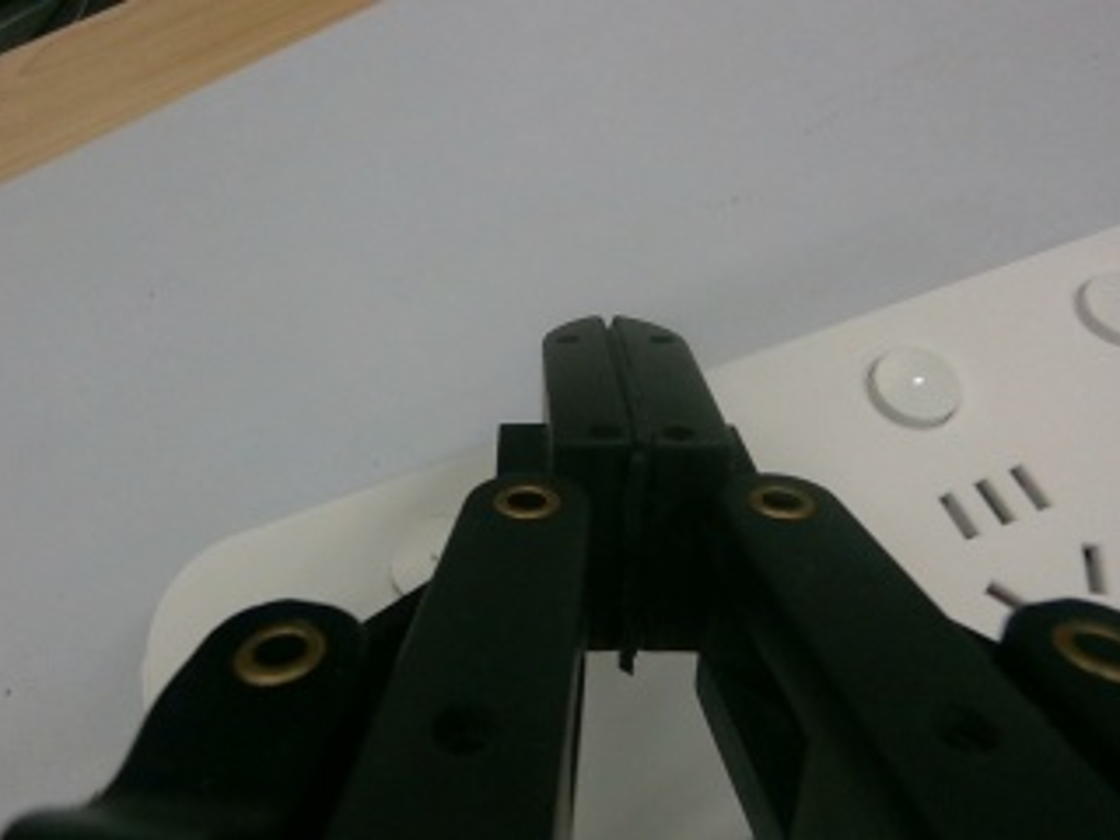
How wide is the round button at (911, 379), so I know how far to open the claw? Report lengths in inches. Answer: 0.6 in
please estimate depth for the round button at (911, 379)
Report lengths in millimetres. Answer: 128 mm
